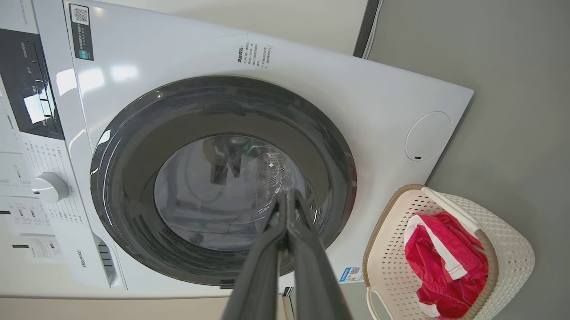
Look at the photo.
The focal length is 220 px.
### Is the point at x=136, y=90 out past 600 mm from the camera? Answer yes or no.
No

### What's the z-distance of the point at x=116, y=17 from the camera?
Around 249 mm

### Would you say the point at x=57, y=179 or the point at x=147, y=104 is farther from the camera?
The point at x=57, y=179

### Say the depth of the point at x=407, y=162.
Around 479 mm

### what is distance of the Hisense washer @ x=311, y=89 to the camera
Around 331 mm

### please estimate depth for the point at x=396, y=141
Around 437 mm

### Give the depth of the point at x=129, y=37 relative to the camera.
Around 261 mm

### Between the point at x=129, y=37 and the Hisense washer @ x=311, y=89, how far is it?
Around 251 mm

